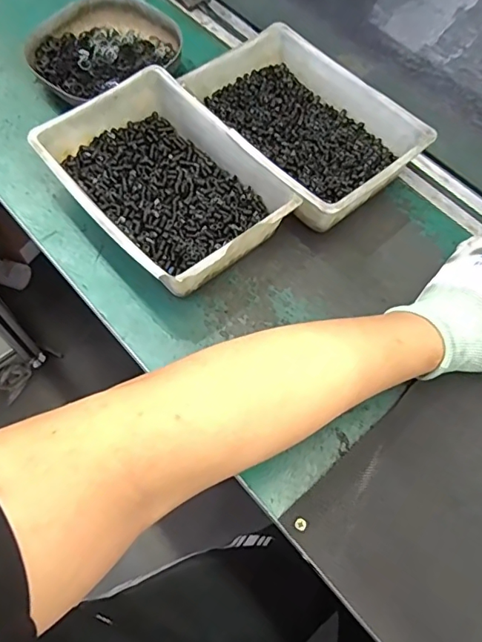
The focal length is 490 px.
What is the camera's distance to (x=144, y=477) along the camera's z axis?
0.229 metres

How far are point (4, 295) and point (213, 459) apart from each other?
3.537 ft

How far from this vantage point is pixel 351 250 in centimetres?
43.9

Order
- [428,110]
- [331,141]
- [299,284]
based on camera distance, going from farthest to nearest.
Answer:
1. [428,110]
2. [331,141]
3. [299,284]

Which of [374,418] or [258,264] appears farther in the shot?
[258,264]

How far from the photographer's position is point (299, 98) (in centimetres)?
49.6

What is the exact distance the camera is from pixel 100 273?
427 mm

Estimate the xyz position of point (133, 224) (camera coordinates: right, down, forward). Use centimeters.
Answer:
(-9.0, -8.1, 41.4)

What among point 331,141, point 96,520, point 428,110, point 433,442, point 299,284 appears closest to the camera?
point 96,520

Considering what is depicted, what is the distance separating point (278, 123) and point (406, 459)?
0.325 m

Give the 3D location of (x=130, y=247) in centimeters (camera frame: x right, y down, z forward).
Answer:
(-8.4, -5.6, 37.6)

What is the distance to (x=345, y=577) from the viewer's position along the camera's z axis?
325mm

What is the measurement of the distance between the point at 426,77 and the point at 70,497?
21.58 inches

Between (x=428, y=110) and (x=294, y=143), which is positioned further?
(x=428, y=110)

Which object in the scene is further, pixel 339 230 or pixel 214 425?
pixel 339 230

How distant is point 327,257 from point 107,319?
196 mm

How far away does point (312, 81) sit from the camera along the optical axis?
492 mm

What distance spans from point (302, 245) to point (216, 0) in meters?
0.346

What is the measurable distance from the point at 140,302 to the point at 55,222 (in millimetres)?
115

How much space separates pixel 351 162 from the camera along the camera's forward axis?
45.8 centimetres

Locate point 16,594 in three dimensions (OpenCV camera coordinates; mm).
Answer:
(-83, 101, 182)

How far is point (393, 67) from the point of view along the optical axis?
54.3cm

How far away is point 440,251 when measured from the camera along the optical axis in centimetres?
44.1
